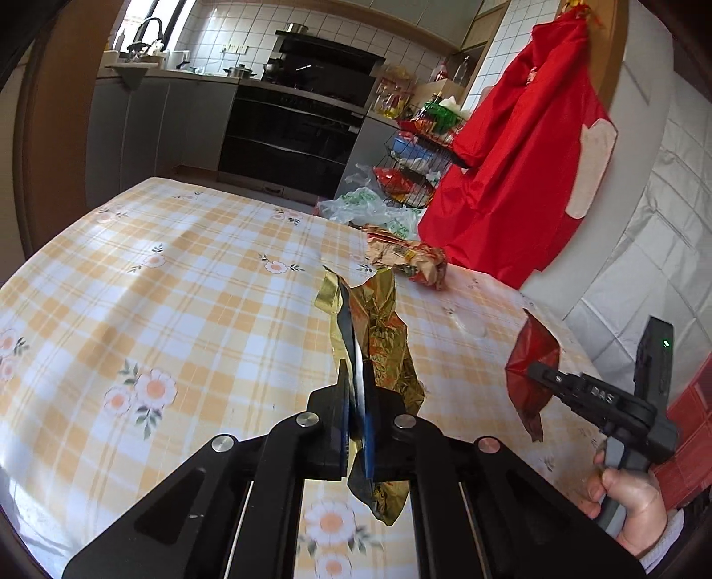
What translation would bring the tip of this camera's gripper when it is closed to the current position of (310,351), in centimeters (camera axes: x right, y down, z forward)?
(-4.4, 2.2, 14.3)

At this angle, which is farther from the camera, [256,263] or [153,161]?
[153,161]

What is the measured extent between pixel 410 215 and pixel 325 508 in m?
1.177

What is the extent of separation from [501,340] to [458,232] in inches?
13.60

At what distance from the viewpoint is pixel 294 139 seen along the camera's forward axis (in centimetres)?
160.9

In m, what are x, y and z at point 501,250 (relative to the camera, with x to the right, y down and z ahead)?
(0.359, -0.111, 0.591)

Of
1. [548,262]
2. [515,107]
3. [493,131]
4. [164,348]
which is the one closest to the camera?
[164,348]

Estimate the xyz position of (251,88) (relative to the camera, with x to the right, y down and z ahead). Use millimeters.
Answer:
(-677, -1371, 1330)

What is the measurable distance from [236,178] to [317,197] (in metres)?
0.619

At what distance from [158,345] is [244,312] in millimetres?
103

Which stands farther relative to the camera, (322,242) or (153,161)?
(153,161)

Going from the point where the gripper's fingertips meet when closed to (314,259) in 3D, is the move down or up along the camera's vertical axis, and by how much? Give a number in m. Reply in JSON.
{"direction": "up", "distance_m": 0.090}

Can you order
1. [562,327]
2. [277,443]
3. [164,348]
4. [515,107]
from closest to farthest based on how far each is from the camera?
[277,443] < [164,348] < [515,107] < [562,327]

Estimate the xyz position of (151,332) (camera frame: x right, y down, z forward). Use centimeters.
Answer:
(-19.4, 3.5, 20.9)

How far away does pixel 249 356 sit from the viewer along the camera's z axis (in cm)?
24.0

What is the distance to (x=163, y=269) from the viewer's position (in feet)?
0.901

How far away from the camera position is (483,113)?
20.81 inches

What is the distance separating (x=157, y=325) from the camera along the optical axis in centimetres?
21.8

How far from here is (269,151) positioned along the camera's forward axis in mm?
1641

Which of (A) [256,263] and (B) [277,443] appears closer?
(B) [277,443]

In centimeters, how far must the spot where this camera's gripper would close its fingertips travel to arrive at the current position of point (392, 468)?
7.1

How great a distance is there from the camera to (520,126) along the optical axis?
0.418 meters

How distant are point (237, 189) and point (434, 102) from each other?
4.527 feet

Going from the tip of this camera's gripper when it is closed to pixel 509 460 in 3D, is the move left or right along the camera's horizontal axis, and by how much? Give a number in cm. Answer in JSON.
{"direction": "right", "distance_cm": 4.1}

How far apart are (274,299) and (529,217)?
0.570 meters

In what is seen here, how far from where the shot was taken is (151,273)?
10.25 inches

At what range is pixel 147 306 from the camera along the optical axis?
22.7 cm
